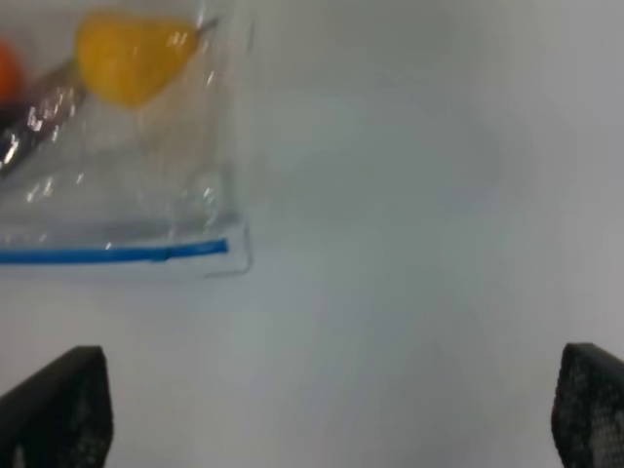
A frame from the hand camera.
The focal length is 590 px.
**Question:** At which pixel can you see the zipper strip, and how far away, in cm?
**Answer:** 118,253, 42.1 cm

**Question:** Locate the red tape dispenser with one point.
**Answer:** I don't see a red tape dispenser.

